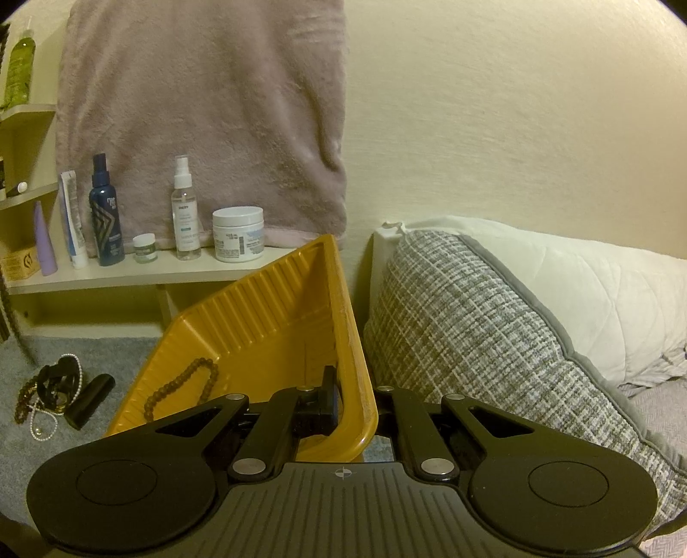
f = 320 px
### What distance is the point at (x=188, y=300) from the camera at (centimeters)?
37.6

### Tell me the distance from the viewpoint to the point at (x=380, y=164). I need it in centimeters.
44.2

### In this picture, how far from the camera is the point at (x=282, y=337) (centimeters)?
29.8

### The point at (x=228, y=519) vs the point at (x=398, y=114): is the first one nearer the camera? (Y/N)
Y

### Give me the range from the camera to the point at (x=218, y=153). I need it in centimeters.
35.2

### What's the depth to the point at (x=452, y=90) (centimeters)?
40.2

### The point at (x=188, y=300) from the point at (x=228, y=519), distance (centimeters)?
38.3

